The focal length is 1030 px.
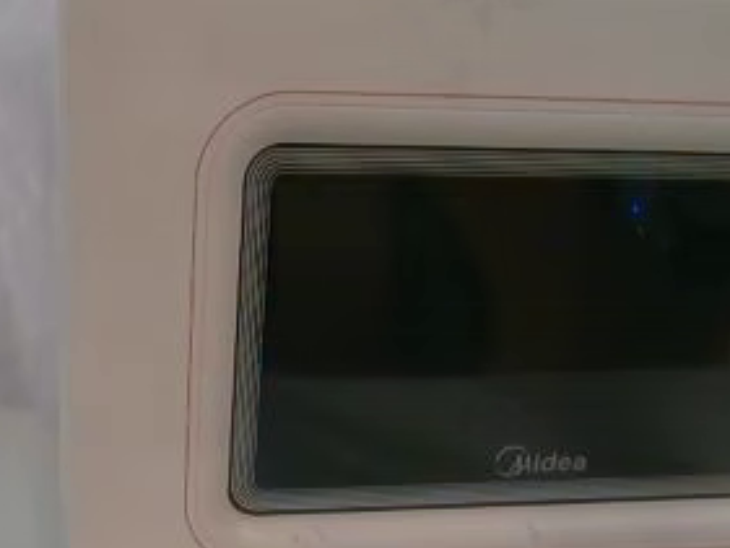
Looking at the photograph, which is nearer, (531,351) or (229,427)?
(229,427)

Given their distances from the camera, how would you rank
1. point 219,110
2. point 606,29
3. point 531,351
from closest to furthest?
point 219,110
point 606,29
point 531,351

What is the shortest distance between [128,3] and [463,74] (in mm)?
100

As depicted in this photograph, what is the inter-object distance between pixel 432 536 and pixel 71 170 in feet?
0.59

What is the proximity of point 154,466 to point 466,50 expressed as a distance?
0.525ft

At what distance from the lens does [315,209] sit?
32.6 cm

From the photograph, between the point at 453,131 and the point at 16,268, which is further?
the point at 16,268

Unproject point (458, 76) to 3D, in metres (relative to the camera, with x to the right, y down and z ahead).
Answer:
(0.026, -0.057, 0.321)

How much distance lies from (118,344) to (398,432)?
105 mm

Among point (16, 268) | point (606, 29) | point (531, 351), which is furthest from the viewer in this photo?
point (16, 268)

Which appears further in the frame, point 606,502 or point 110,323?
point 606,502

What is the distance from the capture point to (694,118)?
1.143 feet

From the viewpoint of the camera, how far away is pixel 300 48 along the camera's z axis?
1.001 ft

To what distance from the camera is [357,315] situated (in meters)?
0.34

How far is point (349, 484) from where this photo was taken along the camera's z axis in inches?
14.14

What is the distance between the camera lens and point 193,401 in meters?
0.33

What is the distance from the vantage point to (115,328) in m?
0.31

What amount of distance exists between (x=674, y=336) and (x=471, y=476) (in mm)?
86

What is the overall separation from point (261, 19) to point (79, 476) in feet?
0.50

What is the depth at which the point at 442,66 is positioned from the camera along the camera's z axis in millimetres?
319

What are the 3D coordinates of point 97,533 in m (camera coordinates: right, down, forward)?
(-0.089, 0.087, 0.330)

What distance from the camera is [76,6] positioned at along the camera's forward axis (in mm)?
284

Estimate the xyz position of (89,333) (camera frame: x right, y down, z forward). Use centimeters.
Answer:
(-8.5, 1.8, 31.0)
